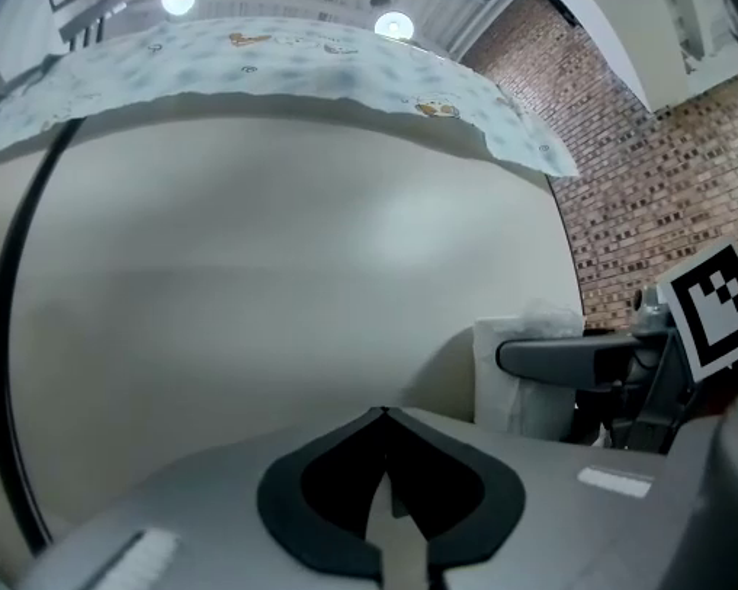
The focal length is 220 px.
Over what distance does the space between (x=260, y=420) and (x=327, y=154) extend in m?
0.262

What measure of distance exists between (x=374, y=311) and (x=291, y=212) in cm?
11.9

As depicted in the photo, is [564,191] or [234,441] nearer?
[234,441]

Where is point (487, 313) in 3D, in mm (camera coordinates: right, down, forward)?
(133, 20, 225)

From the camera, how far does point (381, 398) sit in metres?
0.174

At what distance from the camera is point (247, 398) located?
148 millimetres

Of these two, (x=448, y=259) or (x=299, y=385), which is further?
(x=448, y=259)

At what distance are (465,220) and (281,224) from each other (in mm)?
210

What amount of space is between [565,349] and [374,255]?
0.552ft

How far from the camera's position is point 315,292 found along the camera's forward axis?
0.597ft

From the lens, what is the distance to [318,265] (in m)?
0.188

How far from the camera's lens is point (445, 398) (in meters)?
0.188

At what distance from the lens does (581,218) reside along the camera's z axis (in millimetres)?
1483

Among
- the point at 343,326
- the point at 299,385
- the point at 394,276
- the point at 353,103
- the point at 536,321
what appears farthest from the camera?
the point at 353,103

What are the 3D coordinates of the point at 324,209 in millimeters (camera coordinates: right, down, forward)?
(-43, -81, 202)

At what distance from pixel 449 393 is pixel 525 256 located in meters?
0.227

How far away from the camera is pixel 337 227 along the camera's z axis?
20.1 centimetres

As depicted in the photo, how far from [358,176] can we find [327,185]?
3.6 cm

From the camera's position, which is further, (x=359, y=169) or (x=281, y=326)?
(x=359, y=169)

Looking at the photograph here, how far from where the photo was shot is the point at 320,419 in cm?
15.8

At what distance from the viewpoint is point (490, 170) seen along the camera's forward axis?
298mm

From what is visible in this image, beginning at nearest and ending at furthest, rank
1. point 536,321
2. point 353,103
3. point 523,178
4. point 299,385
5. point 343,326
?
1. point 536,321
2. point 299,385
3. point 343,326
4. point 353,103
5. point 523,178

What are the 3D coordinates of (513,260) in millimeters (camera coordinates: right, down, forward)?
(195, -48, 260)
